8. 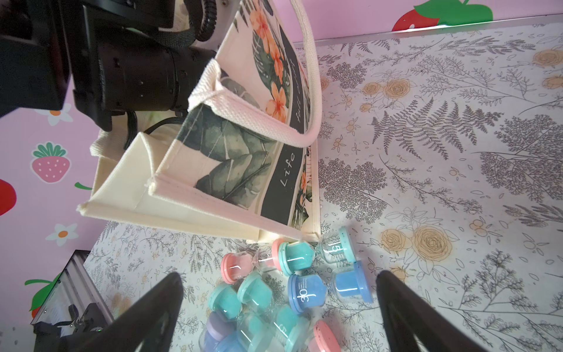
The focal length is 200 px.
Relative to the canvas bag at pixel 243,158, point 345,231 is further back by 8.4 cm.
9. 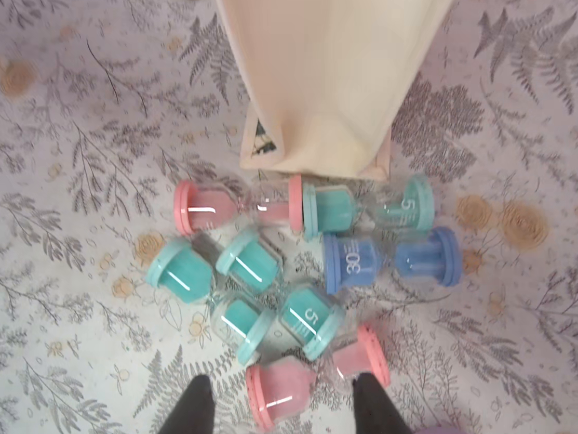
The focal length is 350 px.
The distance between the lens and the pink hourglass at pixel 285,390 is 25.7 cm.
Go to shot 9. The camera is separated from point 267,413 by 24.8 cm.
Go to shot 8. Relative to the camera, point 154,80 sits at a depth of 14.1 cm.
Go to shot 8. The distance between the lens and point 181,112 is 16.4 cm.
